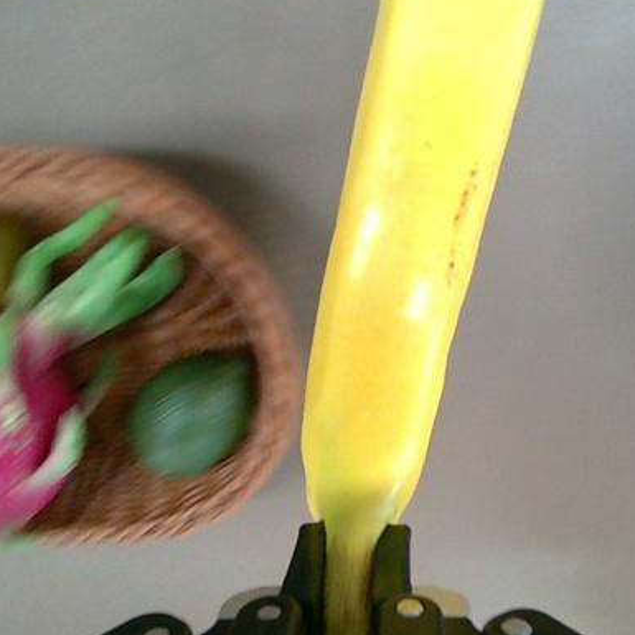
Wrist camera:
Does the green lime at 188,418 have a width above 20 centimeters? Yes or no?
No
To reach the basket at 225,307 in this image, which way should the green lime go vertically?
Up
